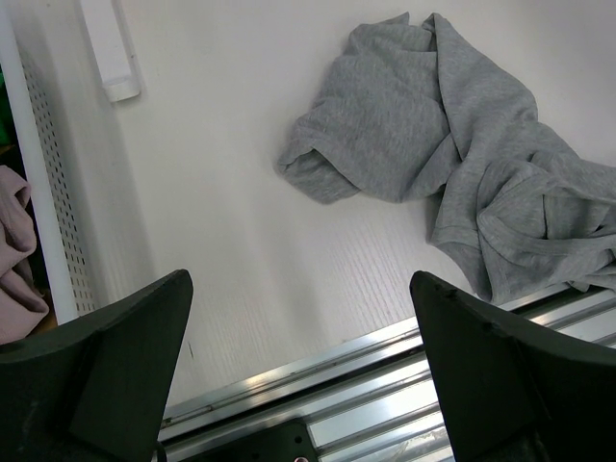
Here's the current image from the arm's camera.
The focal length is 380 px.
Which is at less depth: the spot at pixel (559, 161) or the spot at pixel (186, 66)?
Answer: spot at pixel (559, 161)
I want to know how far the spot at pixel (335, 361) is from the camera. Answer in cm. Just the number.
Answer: 34.8
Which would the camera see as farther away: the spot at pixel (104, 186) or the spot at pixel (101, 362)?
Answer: spot at pixel (104, 186)
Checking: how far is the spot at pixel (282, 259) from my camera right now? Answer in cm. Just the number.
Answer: 35.7
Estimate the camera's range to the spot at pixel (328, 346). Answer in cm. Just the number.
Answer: 34.8
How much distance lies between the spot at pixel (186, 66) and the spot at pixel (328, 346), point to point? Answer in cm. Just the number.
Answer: 31.2
